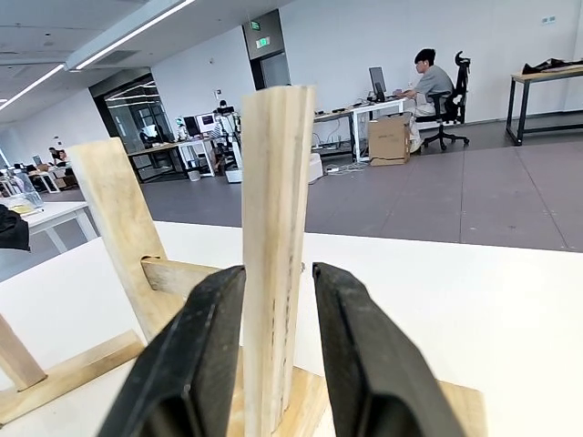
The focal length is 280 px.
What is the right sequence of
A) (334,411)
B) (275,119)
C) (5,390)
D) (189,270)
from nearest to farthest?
(334,411) → (275,119) → (189,270) → (5,390)

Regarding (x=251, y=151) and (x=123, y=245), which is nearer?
(x=251, y=151)

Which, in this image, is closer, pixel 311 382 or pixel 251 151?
pixel 251 151

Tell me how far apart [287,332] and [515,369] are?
0.681ft

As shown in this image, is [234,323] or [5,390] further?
[5,390]

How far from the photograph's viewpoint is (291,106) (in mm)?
105

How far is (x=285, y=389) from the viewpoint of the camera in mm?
173

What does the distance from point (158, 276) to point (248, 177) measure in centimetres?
13.6

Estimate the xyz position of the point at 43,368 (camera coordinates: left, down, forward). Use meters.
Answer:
(0.297, 0.154, 0.333)

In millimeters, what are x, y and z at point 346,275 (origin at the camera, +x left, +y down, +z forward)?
(-18, 10, 83)

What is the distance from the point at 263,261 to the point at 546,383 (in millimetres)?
246

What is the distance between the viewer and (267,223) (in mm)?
119

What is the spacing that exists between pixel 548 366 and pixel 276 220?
26.1 centimetres

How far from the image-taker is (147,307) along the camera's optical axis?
0.722 ft

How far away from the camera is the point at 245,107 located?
11.1cm

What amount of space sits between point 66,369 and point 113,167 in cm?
25.1

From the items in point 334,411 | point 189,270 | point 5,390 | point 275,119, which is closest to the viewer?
point 334,411

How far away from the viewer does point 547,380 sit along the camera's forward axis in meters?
0.210

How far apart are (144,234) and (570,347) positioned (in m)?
0.364

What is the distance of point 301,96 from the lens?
0.105 m

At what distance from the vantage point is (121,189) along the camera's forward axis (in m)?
0.206

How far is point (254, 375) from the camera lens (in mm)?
156

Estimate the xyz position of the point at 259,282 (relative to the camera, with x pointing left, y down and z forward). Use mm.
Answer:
(13, 19, 131)
